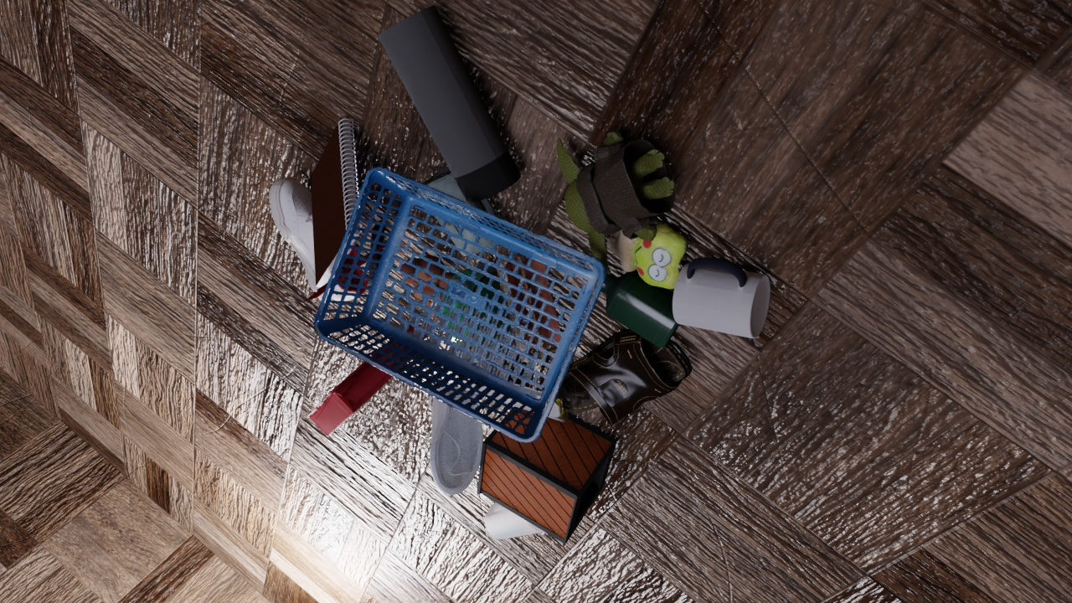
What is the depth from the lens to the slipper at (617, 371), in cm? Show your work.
Edges: (562, 407), (676, 343)
True span across the line of sight ≈ 19.3 cm
Span in pixels = sqrt((676 - 562)^2 + (407 - 343)^2) = 131 px
Focal length ≈ 770 px
Distance = focal length * true span / span in pixels = 770 * 19.3 / 131 = 113.4 cm
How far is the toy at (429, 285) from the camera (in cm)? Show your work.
Edges: (402, 264), (450, 315)
True span across the line of sight ≈ 11.3 cm
Span in pixels = sqrt((450 - 402)^2 + (315 - 264)^2) = 70 px
Distance = focal length * true span / span in pixels = 770 * 11.3 / 70 = 124.3 cm
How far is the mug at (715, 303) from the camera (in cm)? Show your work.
Edges: (674, 288), (768, 307)
True span across the line of sight ≈ 11.8 cm
Span in pixels = sqrt((768 - 674)^2 + (307 - 288)^2) = 96 px
Distance = focal length * true span / span in pixels = 770 * 11.8 / 96 = 94.6 cm
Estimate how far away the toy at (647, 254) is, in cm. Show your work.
Edges: (616, 252), (685, 252)
True span across the line of sight ≈ 8.9 cm
Span in pixels = 685 - 616 = 69 px
Distance = focal length * true span / span in pixels = 770 * 8.9 / 69 = 99.3 cm
